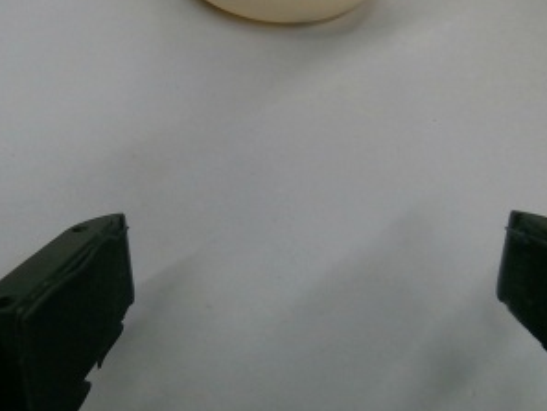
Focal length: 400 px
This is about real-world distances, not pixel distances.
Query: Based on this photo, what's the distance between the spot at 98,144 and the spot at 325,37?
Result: 10.5 cm.
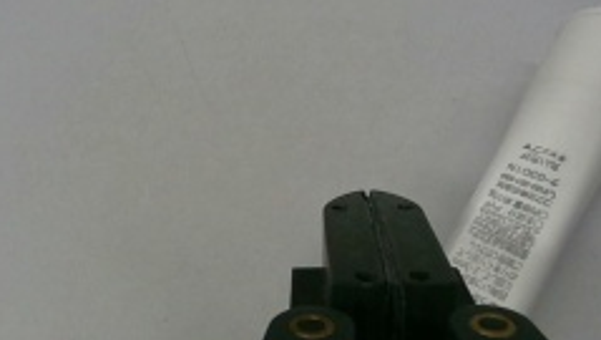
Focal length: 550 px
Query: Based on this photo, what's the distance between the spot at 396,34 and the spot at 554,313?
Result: 9.2 cm.
